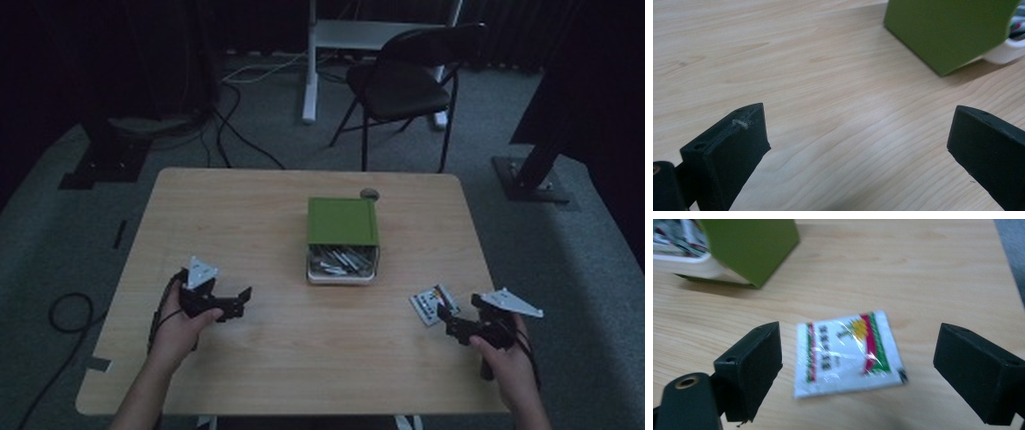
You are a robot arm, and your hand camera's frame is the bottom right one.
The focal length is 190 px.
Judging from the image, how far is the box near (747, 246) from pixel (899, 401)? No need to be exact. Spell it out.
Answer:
twenty-one centimetres
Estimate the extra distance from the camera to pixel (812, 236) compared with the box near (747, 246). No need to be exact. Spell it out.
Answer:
eleven centimetres
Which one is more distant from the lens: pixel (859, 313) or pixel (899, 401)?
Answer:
pixel (859, 313)
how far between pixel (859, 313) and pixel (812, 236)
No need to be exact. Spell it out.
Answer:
nineteen centimetres
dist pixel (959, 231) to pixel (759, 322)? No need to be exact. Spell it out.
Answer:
twenty-nine centimetres
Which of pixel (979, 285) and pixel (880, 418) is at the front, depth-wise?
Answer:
pixel (880, 418)
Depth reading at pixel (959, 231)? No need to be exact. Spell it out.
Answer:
twenty-six centimetres
